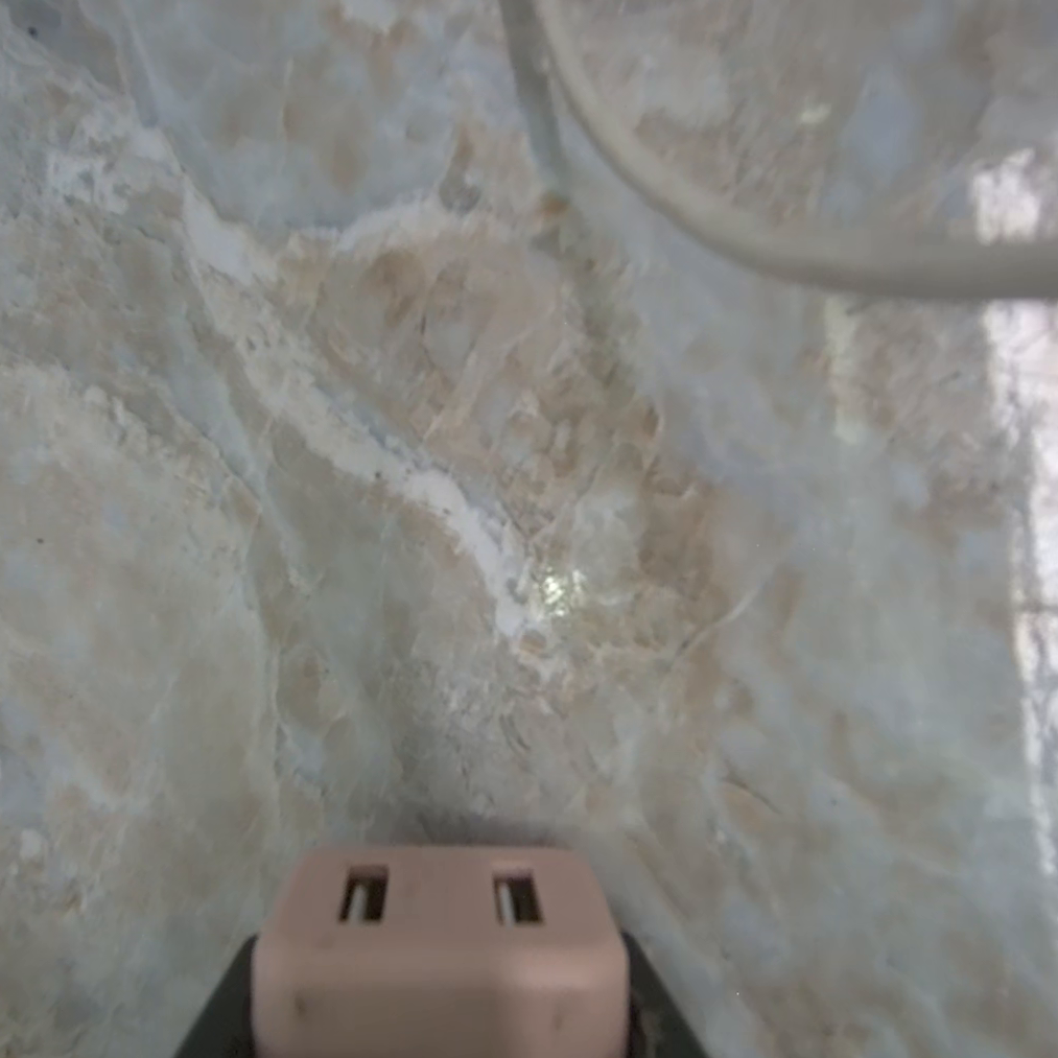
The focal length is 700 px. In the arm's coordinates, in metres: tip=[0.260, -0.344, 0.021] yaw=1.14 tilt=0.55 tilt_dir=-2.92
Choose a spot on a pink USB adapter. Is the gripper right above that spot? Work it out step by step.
Pink USB adapter: at (435, 971)
Going straight down, the gripper lands at: (441, 964)
Gap right in the image ~ 0.008 m
Gap up in the image ~ 0.014 m
Image right, in the arm's axes = (cos(yaw), sin(yaw)) = (cos(1.14), sin(1.14)) = (0.418, 0.909)
Image up, in the arm's axes = (-sin(yaw), cos(yaw)) = (-0.909, 0.418)
Move = gap right * image right + gap up * image up = 0.008 * (0.418, 0.909) + 0.014 * (-0.909, 0.418) = (-0.009, 0.013) m
Goal = tip + move = (0.260, -0.344) + (-0.009, 0.013) = (0.251, -0.331) m
Distance to move = sqrt((-0.009)**2 + 0.013**2) = 0.016 m
Lined up (within 0.02 m)? 0.016 < 0.02, so yes
